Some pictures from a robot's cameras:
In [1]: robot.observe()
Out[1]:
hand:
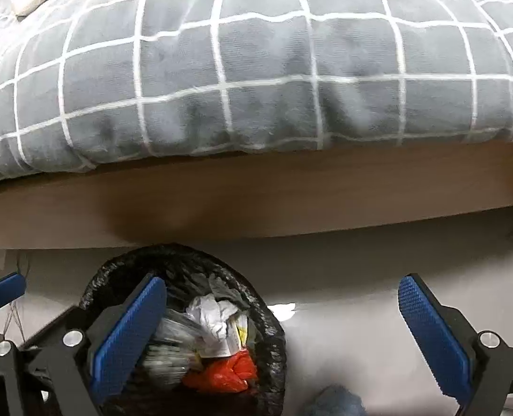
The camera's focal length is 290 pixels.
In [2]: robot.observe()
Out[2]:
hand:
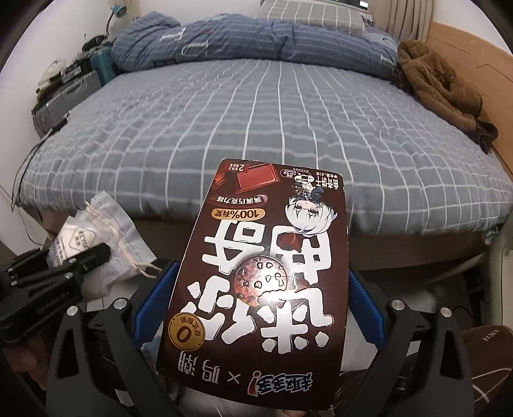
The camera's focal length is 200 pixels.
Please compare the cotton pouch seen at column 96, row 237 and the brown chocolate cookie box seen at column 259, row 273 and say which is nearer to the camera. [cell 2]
the brown chocolate cookie box
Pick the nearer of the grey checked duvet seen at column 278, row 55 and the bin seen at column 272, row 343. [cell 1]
the grey checked duvet
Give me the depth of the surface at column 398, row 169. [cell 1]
21.6 cm
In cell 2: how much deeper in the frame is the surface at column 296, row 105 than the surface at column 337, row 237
24.4 cm
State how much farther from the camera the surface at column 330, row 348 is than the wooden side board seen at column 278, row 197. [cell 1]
23.9 cm
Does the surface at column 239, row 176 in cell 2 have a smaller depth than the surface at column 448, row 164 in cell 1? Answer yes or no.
yes
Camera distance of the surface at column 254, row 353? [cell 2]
7.1 cm
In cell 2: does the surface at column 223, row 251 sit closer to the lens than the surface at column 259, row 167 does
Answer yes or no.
yes
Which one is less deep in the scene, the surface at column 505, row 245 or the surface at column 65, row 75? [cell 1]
the surface at column 65, row 75
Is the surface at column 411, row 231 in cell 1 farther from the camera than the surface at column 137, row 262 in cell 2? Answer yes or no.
yes
